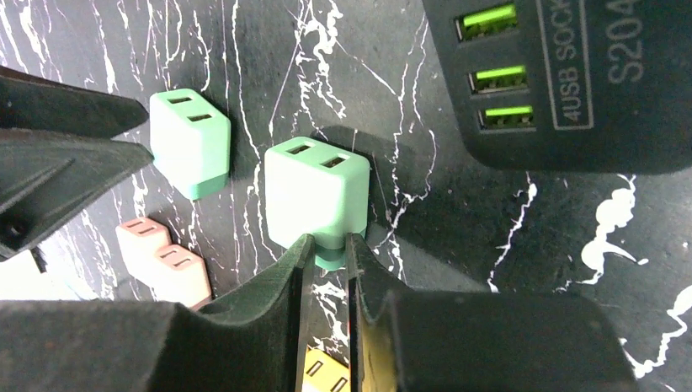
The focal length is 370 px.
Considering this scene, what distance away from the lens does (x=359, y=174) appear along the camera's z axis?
0.14m

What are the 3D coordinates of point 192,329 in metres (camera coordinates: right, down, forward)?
(-0.018, 0.016, 0.042)

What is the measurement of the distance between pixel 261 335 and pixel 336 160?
9.3cm

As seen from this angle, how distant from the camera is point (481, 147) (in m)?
0.09

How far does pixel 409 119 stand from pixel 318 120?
0.04 m

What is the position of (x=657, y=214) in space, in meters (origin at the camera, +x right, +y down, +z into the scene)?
(0.088, 0.005, 0.101)

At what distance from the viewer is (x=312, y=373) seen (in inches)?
8.36

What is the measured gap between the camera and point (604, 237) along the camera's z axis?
0.365ft

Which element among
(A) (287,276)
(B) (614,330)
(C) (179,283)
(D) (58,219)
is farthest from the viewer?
(C) (179,283)

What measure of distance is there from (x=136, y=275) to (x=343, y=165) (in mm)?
243

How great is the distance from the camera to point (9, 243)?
178 millimetres

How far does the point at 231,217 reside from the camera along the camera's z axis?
23.1 cm

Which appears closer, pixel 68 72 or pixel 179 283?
pixel 179 283

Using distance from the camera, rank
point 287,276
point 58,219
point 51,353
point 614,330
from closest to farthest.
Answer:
point 51,353
point 287,276
point 614,330
point 58,219

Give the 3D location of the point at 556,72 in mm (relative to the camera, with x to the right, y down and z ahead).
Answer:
(41, -24, 71)

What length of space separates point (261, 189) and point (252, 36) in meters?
0.08

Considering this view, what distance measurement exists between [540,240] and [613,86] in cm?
6.9

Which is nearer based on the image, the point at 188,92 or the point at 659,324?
the point at 659,324

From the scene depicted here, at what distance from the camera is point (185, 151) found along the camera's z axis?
0.18m

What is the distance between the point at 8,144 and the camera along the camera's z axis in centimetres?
16.3

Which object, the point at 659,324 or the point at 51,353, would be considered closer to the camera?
the point at 51,353

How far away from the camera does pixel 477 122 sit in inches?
3.49
